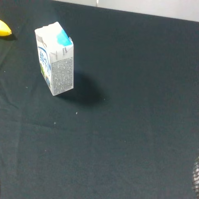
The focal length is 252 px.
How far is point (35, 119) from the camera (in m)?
0.436
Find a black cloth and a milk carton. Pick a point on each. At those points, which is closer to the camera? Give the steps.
Black cloth: pixel (143, 124), depth ≈ 44.3 cm
Milk carton: pixel (54, 58), depth ≈ 38.7 cm
Depths: 38.7 < 44.3
Closer to the camera: milk carton
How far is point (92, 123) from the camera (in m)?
0.438
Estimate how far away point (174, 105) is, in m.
0.473
